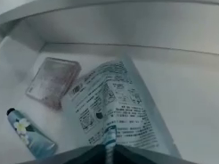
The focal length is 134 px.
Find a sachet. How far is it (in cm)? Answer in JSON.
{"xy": [116, 103], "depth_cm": 13.2}
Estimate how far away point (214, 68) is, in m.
0.156
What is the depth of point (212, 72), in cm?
15.4
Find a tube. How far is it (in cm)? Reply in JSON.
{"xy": [29, 134], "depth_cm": 17.3}
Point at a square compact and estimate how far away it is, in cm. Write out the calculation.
Location: (53, 80)
Edges: (41, 103), (64, 60)
Apparent span = sqrt((64 - 41)**2 + (103 - 60)**2) = 49 px
Real span ~ 8.2 cm
Distance from the camera = focal length * real span / apparent span = 134 * 8.2 / 49 = 22.4 cm
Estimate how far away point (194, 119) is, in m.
0.135
